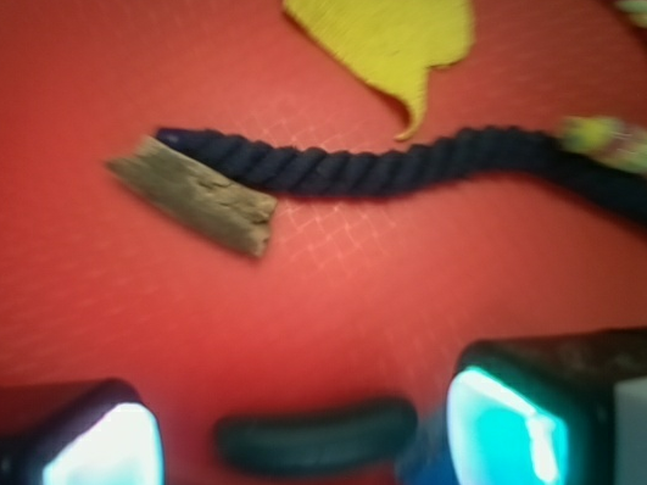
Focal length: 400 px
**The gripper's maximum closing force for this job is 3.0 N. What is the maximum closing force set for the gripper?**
3.0 N

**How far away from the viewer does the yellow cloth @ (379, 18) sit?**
Depth: 178 mm.

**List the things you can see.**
A dark rope, a piece of wood, a yellow fabric-like piece, a dark elongated object, a small multicoloured item and two gripper fingers.

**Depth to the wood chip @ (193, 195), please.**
I'd say 150 mm.

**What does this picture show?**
A dark rope, a piece of wood, a yellow piece of fabric and a few other items lie on a red surface, with gripper fingers at the bottom edge.

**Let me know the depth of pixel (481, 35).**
185 mm.

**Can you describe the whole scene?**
A red surface holds a dark twisted rope with a rough piece of wood against its left end, and a yellow fabric-like piece lies near the top. A dark, rounded, elongated object sits near the bottom between two dark gripper fingers with bright, shiny patches. A small yellowish, multicoloured item is by the rope on the right.

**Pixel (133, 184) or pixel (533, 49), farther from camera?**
Pixel (533, 49) is deeper.

